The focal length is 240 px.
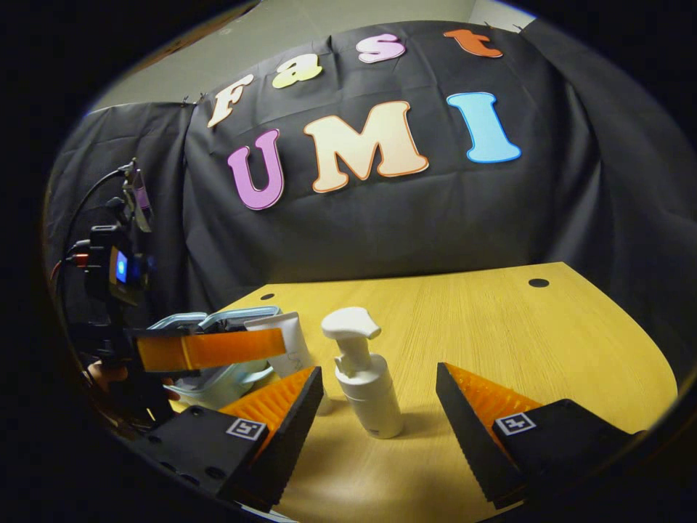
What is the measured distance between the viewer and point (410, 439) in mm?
184

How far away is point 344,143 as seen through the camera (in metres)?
0.652

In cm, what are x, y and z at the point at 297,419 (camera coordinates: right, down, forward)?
(-2.9, 8.7, 8.8)

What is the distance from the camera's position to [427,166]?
23.02 inches

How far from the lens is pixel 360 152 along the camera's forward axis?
64.4 centimetres

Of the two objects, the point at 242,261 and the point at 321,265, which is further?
the point at 242,261

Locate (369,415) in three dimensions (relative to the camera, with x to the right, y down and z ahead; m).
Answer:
(0.014, 0.164, 0.174)

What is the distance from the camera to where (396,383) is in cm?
29.3

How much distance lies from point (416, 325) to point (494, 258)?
37.0cm

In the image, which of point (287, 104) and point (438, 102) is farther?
point (287, 104)

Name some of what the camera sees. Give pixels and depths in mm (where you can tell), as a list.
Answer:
- pump bottle (364, 386): 159 mm
- tube (287, 341)

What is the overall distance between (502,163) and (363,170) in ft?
1.367

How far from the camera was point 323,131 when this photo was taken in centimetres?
66.2

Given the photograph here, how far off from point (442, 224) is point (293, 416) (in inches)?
25.42

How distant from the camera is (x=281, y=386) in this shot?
4.57 inches

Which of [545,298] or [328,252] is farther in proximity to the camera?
[328,252]

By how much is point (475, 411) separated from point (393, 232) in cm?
63.9

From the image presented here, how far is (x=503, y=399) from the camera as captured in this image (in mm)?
76
